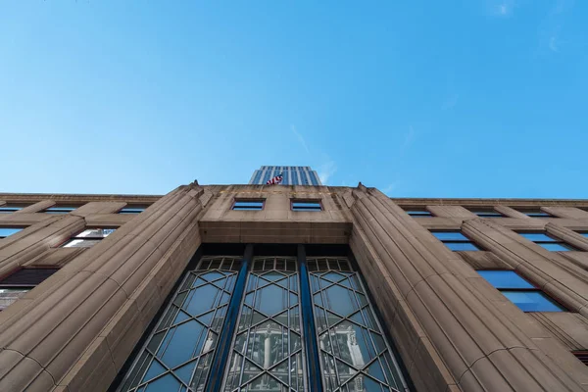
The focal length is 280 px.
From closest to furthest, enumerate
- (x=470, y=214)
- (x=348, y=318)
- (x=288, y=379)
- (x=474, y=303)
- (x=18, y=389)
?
1. (x=18, y=389)
2. (x=474, y=303)
3. (x=288, y=379)
4. (x=348, y=318)
5. (x=470, y=214)

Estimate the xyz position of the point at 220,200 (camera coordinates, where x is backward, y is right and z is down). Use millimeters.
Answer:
(-18641, -5002, 298)

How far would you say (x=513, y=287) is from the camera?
11.5 metres

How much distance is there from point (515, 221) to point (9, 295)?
87.3ft

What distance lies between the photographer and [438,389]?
6742 mm

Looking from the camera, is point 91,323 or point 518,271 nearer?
point 91,323

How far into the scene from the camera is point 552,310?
33.6ft

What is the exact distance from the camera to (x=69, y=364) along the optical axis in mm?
6598

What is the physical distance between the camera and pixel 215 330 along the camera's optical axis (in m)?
10.7

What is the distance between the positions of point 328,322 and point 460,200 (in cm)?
1584

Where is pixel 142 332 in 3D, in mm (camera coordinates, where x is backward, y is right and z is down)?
(-9680, -5315, 4799)

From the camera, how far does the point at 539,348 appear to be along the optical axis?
21.6 feet

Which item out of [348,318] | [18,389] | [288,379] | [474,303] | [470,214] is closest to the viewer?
[18,389]

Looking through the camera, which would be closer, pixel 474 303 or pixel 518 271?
pixel 474 303

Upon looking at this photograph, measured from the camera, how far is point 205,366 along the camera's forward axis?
9.20 m

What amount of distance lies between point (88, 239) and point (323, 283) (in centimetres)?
1283

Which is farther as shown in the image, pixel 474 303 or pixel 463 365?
pixel 474 303

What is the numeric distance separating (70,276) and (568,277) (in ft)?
60.4

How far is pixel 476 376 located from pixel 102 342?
9.19 m

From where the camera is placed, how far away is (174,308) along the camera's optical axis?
11.6 metres

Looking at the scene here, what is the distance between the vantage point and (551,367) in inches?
220

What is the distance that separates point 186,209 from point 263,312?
6.83 m

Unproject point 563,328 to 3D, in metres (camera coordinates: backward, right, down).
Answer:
(-9.18, 8.96, 4.42)
